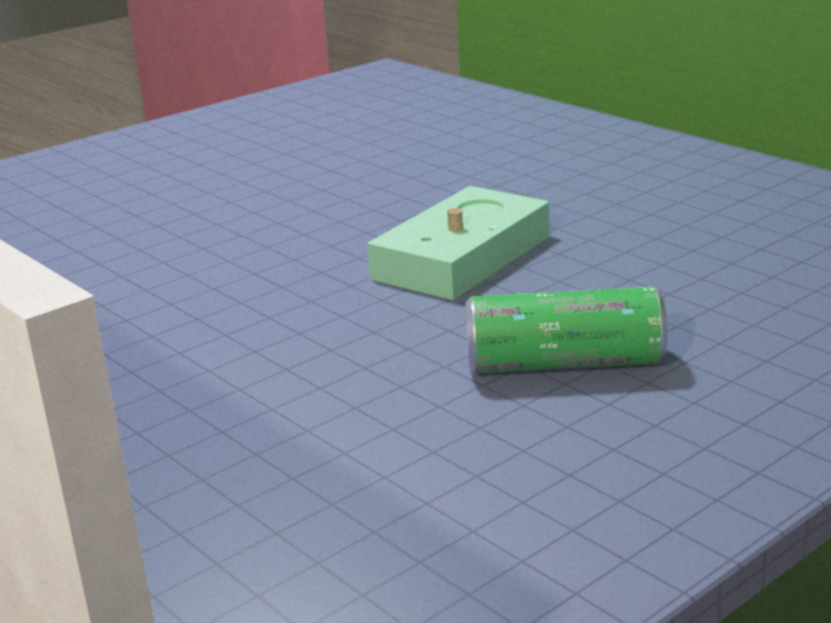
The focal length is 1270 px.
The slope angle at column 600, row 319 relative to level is 51 deg.
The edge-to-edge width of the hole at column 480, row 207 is 4.1 cm.
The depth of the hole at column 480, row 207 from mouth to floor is 0.4 cm.
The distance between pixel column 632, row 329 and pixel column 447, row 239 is 22.1 cm.
